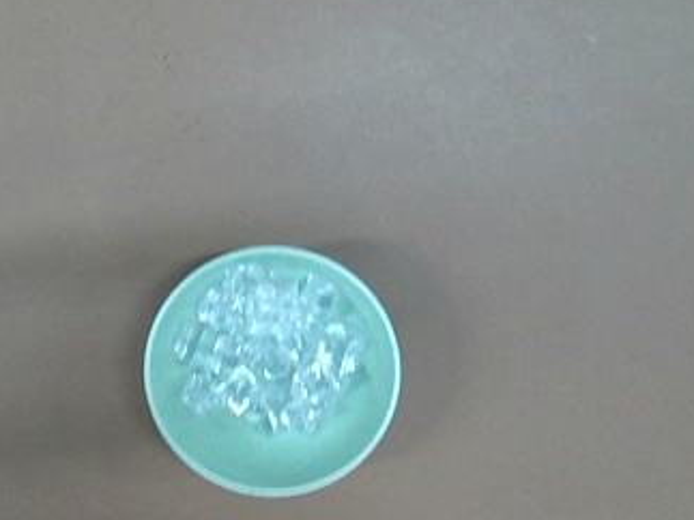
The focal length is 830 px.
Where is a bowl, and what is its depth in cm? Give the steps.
Position in the image: (226, 452)
Opposite edges: (145, 370), (400, 370)
Span in pixels = 400 - 145 = 255 px
Actual span ~ 13.7 cm
Depth = focal length * actual span / span in pixels = 830 * 13.7 / 255 = 44.6 cm
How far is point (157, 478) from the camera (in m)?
0.51
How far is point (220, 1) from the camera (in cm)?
45.2
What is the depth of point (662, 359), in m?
0.48
